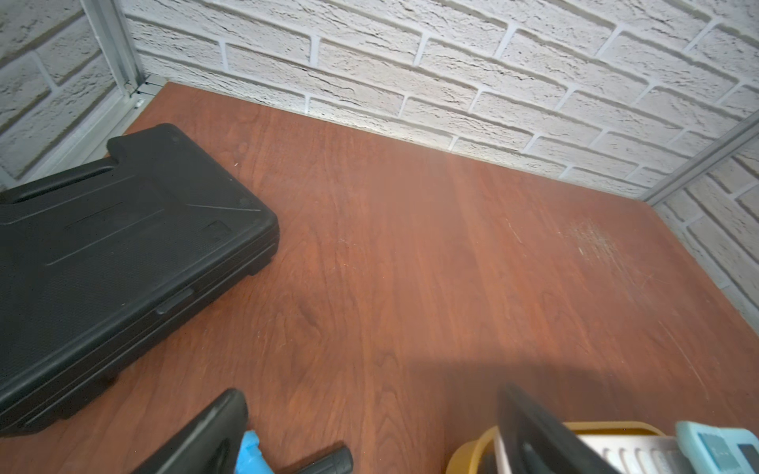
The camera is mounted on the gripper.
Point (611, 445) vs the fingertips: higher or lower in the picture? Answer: lower
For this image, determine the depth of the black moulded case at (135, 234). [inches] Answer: 9.0
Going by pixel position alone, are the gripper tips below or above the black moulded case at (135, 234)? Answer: below
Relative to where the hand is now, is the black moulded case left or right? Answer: left
